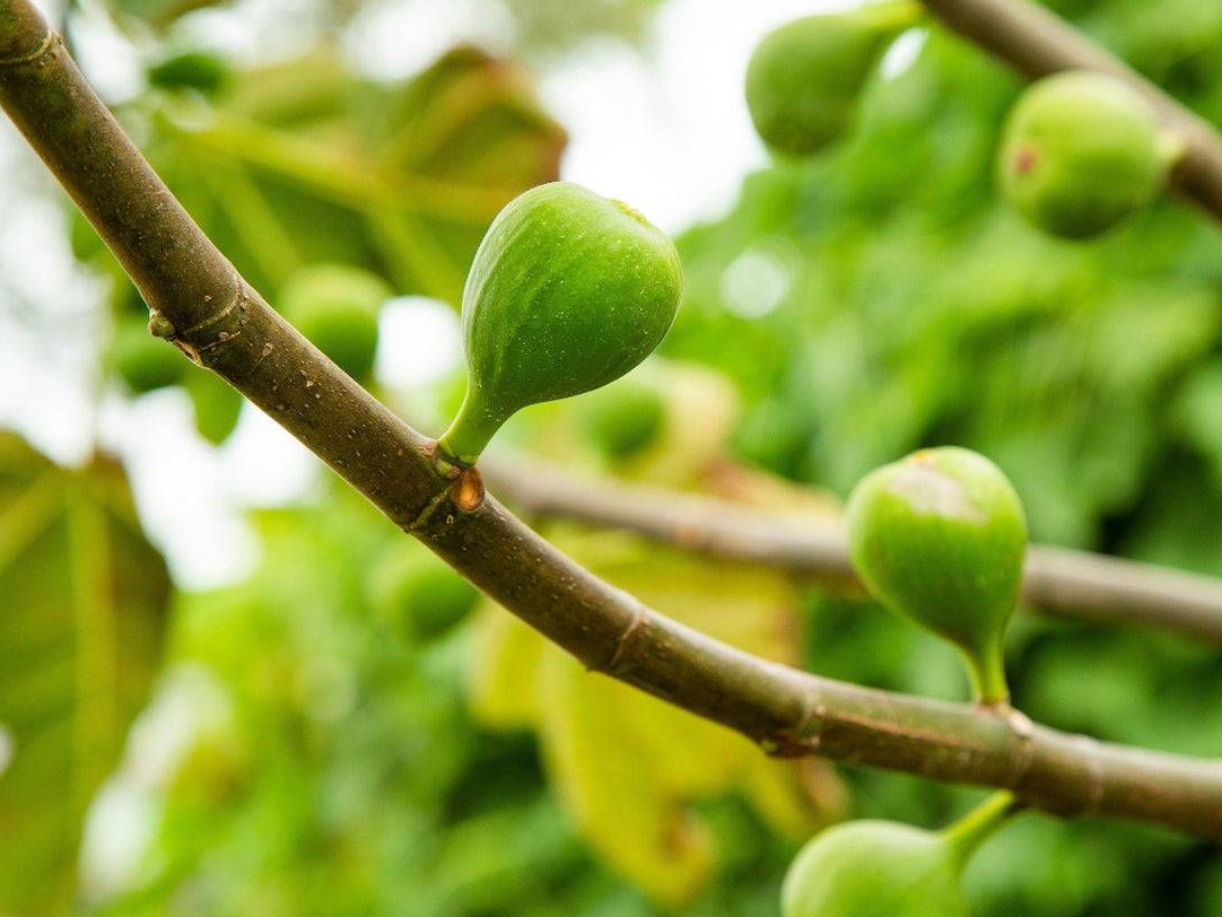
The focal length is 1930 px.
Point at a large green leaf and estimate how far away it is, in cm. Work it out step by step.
Location: (359, 167)
Edges: (164, 176), (561, 150)
Apparent size = √((561 - 164)² + (176 - 150)²) = 398 px
Real size ≈ 11.4 cm
Distance from the camera = focal length × real size / apparent size = 1930 × 11.4 / 398 = 55.3 cm
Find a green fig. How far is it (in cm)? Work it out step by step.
Location: (557, 306)
Edges: (443, 456), (635, 211)
Apparent size = √((635 - 443)² + (456 - 211)²) = 311 px
Real size ≈ 4.1 cm
Distance from the camera = focal length × real size / apparent size = 1930 × 4.1 / 311 = 25.4 cm
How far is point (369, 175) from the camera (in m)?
0.55
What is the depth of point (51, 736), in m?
0.56
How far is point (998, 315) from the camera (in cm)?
73.5
